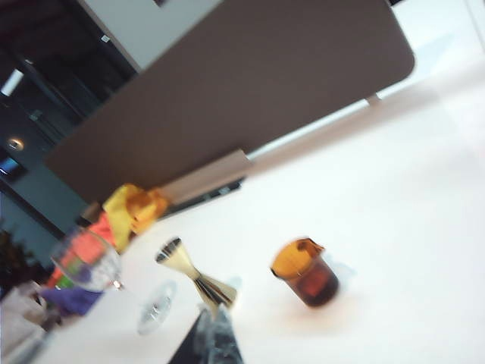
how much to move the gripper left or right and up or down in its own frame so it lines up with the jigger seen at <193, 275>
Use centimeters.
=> Move the gripper 7.1 centimeters to the left and 28.3 centimeters down.
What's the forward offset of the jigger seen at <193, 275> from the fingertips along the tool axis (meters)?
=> Estimated 0.278 meters.
